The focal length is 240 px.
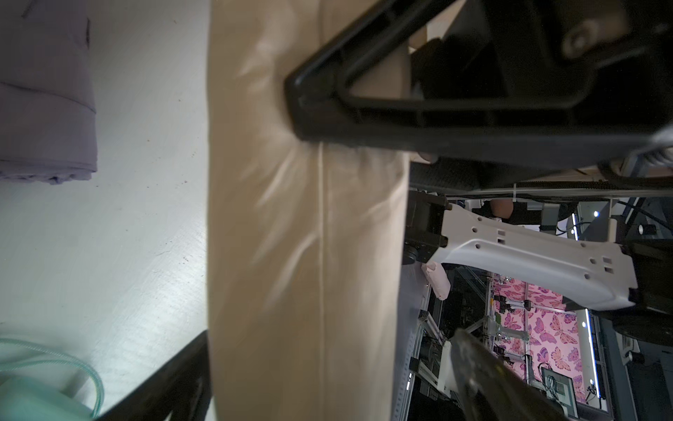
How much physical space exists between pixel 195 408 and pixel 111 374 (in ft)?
0.490

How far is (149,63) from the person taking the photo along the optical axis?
18.3 centimetres

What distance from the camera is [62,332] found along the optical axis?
0.488 ft

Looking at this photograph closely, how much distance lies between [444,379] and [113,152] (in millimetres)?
1000

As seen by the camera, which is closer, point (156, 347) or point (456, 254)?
point (156, 347)

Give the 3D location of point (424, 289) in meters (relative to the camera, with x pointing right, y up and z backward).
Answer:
(0.280, -0.234, -0.737)

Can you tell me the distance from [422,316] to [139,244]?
72.9 centimetres

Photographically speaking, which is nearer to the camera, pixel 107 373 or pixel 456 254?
pixel 107 373

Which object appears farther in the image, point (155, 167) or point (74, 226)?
point (155, 167)

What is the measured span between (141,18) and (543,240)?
0.425m

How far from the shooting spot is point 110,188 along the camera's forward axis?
167 mm

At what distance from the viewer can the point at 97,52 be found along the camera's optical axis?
0.526ft

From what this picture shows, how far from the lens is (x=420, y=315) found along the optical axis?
2.319ft

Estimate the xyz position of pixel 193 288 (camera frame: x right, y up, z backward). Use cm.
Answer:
(-12.7, -6.6, -21.1)

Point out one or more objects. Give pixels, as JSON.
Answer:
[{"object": "beige sleeve", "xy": [364, 291]}]

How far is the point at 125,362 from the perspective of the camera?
0.174 metres

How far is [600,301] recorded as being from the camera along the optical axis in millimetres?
245

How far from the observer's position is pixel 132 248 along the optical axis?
177 mm
